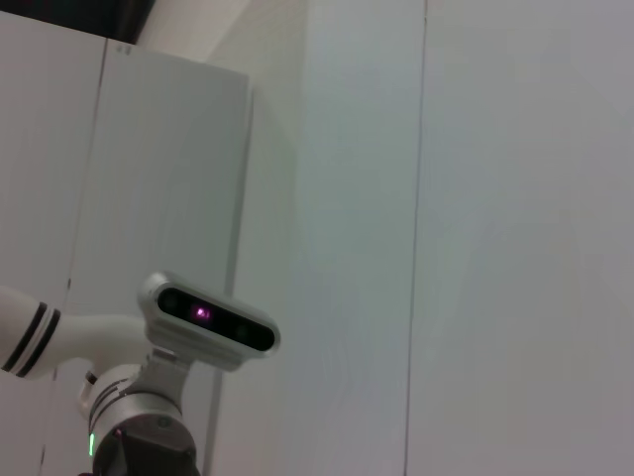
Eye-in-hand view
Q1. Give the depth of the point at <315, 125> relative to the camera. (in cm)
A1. 109.8 cm

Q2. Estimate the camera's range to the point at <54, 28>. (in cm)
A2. 141.0 cm

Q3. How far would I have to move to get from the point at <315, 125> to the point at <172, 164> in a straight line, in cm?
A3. 49.4 cm

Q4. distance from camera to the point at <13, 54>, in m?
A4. 1.370 m

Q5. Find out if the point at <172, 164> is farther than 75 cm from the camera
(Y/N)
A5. Y

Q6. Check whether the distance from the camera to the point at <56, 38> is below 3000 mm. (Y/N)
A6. Y

